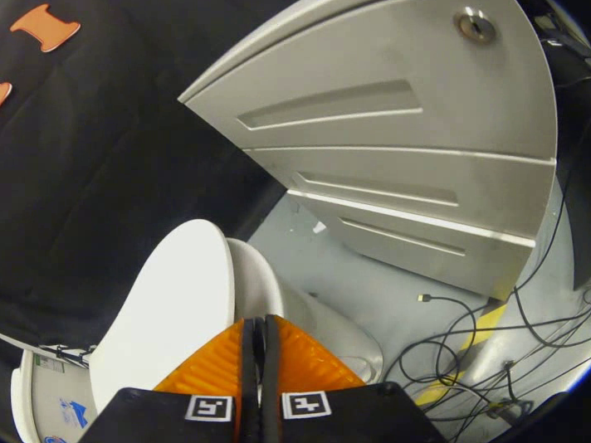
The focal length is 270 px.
<question>i need the depth for the spot at 207,159
No need to be exact.</question>
<answer>1.00 metres</answer>
<question>I'd like the distance from the camera to the spot at 236,156. No need to be exact.</question>
<answer>1.08 metres</answer>
<question>Range to the spot at 95,194? No need to be exact.</question>
<answer>0.76 metres</answer>
<question>Would you say the spot at 230,207 or the spot at 46,134 is farther from the camera?</question>
<answer>the spot at 230,207</answer>
<question>what depth is the spot at 70,142 at
No need to be exact.</question>
<answer>0.64 metres</answer>
<question>What's the camera depth reading for the spot at 109,108? No need to be exact.</question>
<answer>0.69 metres</answer>
<question>Estimate the true distance between the spot at 230,207 and the spot at 95,194. No need to be exact.</question>
<answer>0.57 metres</answer>
